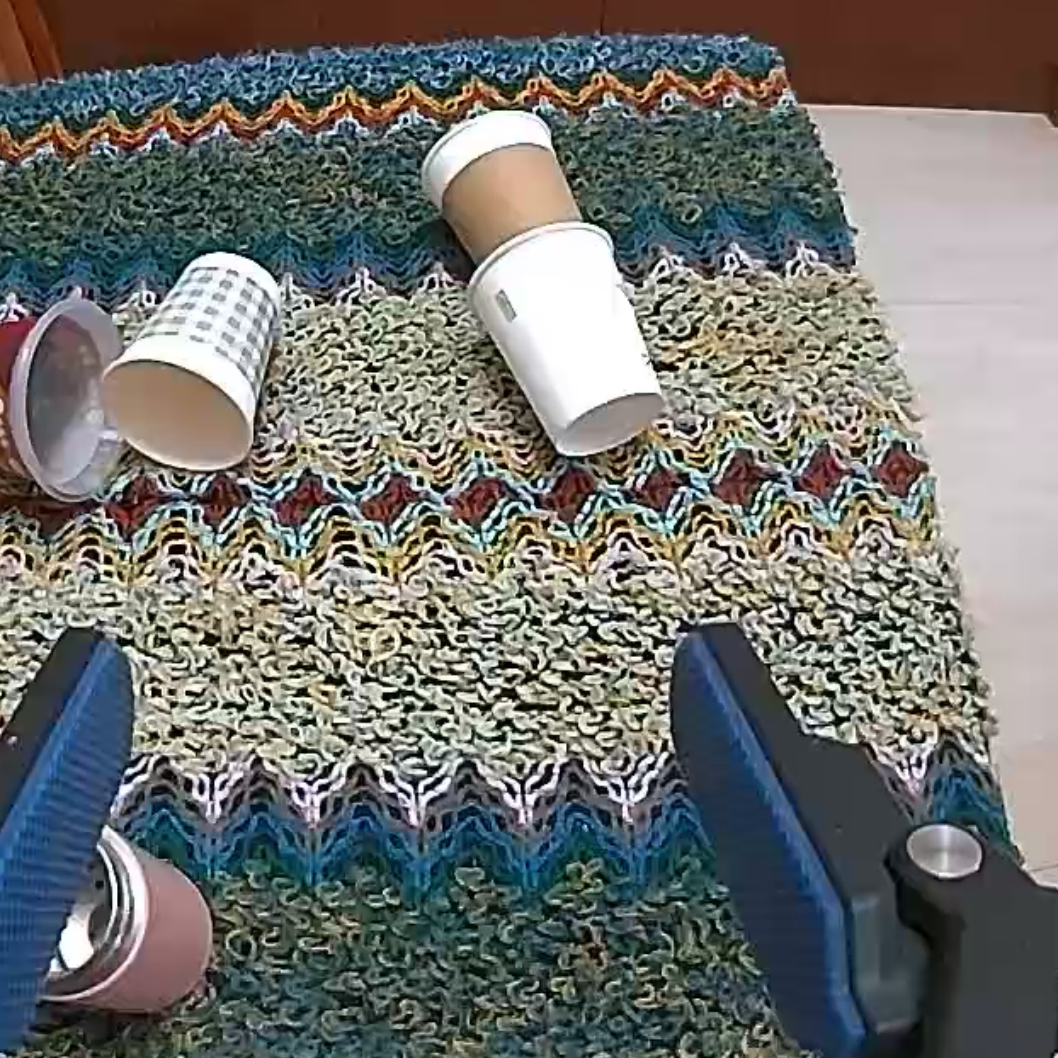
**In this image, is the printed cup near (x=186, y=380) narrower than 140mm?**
Yes.

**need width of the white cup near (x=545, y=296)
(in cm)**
My estimate is 5.9cm.

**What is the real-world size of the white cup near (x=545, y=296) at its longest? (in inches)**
About 3.9in.

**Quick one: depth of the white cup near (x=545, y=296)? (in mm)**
442mm from the camera.

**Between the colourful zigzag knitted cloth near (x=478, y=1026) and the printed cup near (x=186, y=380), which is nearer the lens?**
The colourful zigzag knitted cloth, by the look of it.

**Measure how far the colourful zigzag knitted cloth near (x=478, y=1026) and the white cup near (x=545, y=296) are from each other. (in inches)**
They're about 11.5in apart.

